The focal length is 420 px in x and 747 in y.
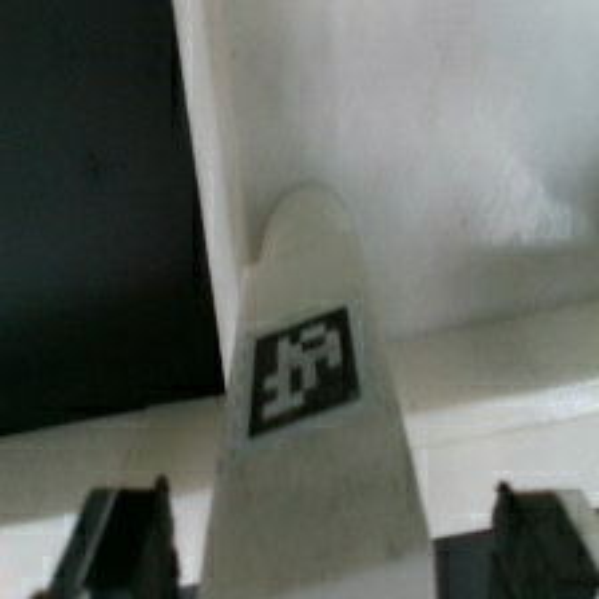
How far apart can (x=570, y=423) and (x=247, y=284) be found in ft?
0.315

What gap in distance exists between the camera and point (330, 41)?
4.81 inches

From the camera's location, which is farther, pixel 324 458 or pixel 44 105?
pixel 44 105

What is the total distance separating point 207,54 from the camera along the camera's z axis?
3.88 inches

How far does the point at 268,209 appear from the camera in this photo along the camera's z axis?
0.439 feet

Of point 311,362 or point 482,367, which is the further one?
point 482,367

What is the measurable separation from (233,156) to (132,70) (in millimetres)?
32

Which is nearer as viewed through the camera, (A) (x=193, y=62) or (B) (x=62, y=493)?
(A) (x=193, y=62)

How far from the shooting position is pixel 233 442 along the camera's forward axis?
6.5 centimetres

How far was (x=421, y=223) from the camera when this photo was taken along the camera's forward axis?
0.445 feet

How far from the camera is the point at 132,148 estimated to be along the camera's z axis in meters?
0.130

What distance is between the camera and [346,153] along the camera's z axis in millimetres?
130

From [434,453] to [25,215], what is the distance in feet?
0.438

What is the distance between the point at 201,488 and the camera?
0.413 ft

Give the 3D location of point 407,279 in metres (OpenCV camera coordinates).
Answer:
(0.035, -0.003, 0.140)

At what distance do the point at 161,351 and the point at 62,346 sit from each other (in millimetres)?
33

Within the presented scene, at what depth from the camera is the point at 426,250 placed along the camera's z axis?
13.8 centimetres

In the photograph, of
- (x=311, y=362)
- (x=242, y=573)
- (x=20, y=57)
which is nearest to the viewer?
(x=242, y=573)

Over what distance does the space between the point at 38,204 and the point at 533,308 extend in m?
0.163

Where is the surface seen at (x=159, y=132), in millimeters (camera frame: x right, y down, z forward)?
(-44, -28, 128)

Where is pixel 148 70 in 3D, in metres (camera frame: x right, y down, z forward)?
(-0.046, -0.037, 0.124)

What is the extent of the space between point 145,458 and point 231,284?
0.051 metres

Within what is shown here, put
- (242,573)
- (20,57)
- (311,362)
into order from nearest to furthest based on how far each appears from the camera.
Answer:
(242,573) → (311,362) → (20,57)
